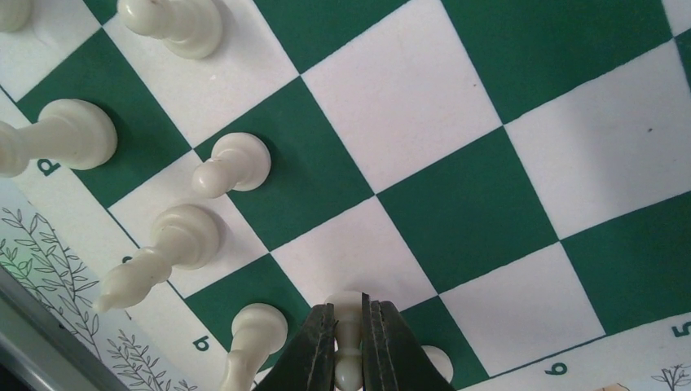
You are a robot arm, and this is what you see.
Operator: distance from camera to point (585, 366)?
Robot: 11 centimeters
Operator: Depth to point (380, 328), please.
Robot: 8 centimeters
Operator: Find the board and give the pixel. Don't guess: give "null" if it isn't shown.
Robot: (473, 213)
